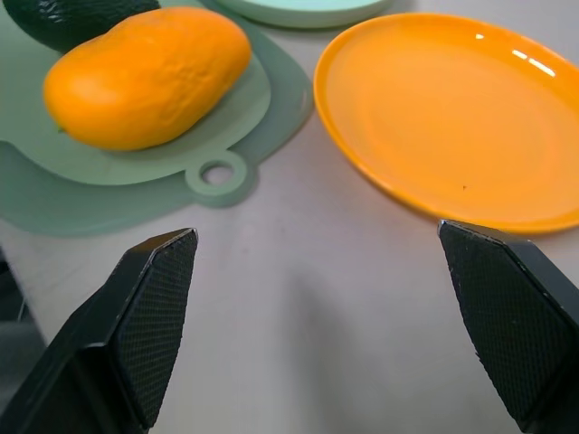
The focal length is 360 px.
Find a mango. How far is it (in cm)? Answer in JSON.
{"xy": [144, 77], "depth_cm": 15.7}
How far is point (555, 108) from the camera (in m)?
0.240
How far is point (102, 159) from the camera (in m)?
0.191
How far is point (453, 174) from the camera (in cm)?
20.2
